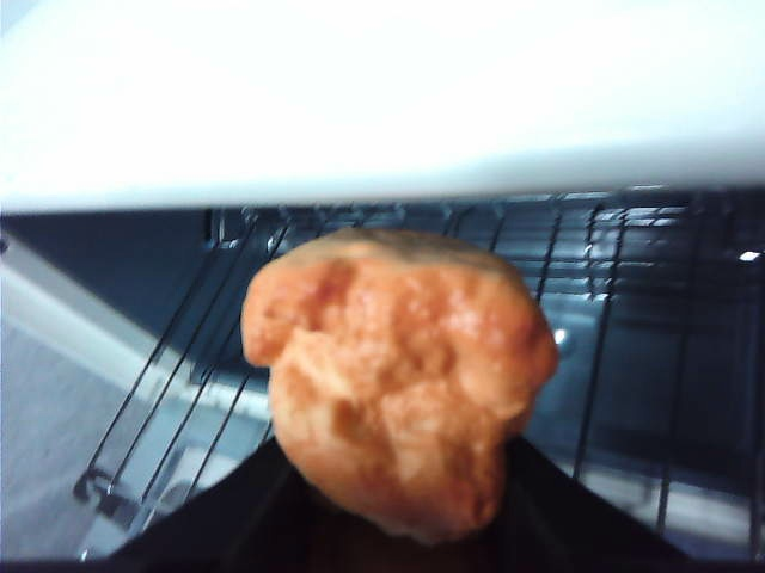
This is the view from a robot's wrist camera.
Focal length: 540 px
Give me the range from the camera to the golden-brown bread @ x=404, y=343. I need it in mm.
74 millimeters or so.
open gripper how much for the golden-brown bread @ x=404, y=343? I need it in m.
0.045 meters wide.
